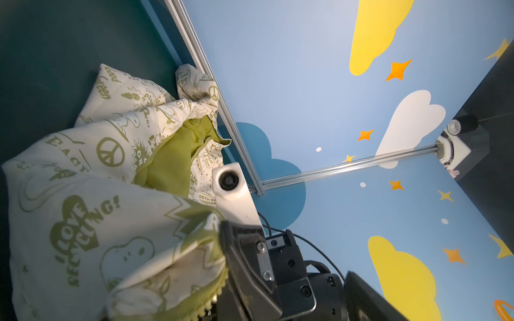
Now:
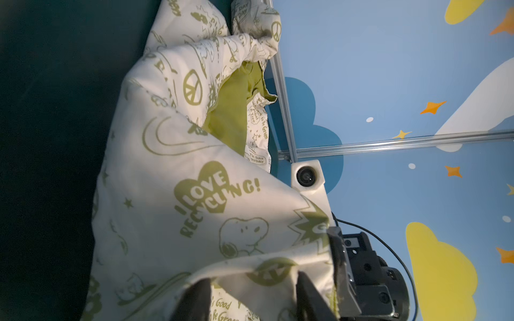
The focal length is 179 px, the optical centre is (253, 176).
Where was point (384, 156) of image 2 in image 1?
[338, 179]
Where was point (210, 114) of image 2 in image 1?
[143, 171]
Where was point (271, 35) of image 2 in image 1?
[209, 96]
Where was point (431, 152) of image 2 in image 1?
[376, 171]
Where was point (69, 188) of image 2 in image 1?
out of view
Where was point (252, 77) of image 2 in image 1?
[201, 128]
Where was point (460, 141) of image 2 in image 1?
[395, 159]
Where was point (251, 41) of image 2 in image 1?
[190, 104]
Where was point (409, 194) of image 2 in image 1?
[365, 210]
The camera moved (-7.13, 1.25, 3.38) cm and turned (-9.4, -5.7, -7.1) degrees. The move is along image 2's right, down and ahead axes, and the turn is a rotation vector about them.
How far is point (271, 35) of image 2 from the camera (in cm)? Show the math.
In image 1: (209, 96)
Lens distortion: small, but non-square pixels can throw off triangulation
Depth by eye ≈ 36.2 cm
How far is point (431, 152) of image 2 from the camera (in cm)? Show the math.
In image 1: (376, 171)
Lens distortion: small
With the camera's turn undone = (376, 171) rotated by (9.4, 5.7, 7.1) degrees = (407, 158)
Disparity in x = 407 − 431 = -24 px
Pixels from centre = 407 − 253 = 154 px
Depth = (focal length × move right − pixels from centre × move ahead) ÷ disparity = (179 × (-7.13) − 154 × 3.38) ÷ (-24) = (-1276.27 − 520.52) ÷ (-24) = -1796.79 ÷ (-24) = 74.9 cm
